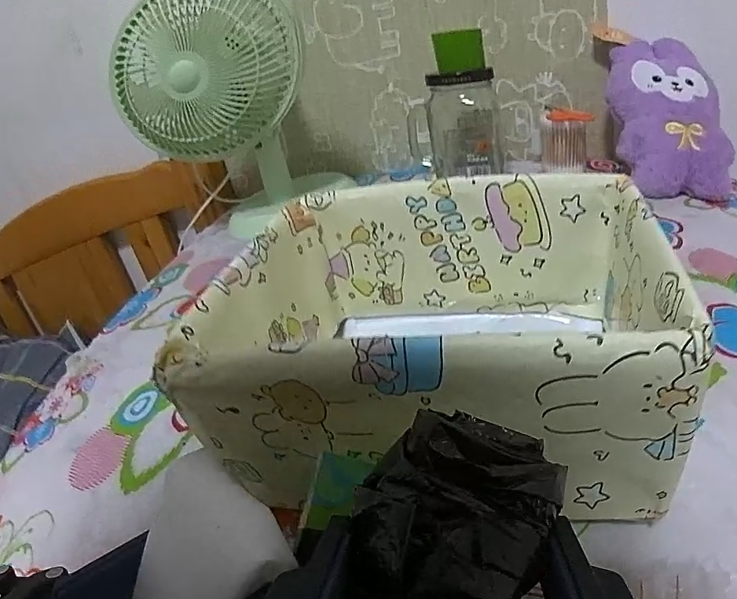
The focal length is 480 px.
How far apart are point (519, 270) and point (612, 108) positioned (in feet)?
1.15

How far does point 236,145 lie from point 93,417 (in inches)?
11.87

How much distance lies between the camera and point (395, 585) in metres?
0.08

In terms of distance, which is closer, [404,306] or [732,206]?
[404,306]

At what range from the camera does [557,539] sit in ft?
0.28

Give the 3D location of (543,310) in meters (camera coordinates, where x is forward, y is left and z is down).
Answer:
(0.273, -0.102, 0.005)

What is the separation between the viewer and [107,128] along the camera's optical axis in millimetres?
714

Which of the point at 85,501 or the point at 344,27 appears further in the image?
the point at 344,27

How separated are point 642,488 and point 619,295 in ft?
0.33

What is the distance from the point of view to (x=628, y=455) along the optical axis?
138 mm

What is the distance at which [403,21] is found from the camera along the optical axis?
0.55 meters

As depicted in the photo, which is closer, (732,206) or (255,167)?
(732,206)

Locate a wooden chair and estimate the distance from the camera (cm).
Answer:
(75, 262), 86.0 cm

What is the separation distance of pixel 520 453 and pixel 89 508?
27.6 centimetres

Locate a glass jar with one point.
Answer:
(463, 124)

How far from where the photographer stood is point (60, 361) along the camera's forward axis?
848mm

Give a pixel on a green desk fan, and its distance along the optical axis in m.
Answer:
(209, 97), 0.431 m

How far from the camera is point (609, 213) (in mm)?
236

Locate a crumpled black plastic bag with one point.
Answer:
(452, 576)

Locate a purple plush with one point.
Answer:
(671, 120)

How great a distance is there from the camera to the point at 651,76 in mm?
428

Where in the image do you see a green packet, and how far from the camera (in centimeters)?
(339, 486), 15.6 centimeters

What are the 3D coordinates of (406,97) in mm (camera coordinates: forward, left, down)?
(609, -41, -273)
